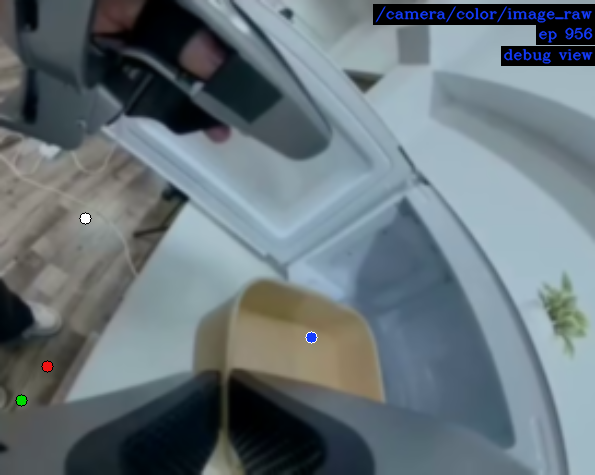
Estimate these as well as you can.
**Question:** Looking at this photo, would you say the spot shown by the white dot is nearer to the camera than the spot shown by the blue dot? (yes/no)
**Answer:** no

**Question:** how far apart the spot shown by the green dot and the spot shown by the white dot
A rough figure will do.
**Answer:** 79 centimetres

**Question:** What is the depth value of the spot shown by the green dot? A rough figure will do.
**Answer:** 34 centimetres

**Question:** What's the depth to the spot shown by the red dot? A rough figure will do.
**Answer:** 46 centimetres

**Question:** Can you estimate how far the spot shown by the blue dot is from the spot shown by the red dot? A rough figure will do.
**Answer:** 90 centimetres

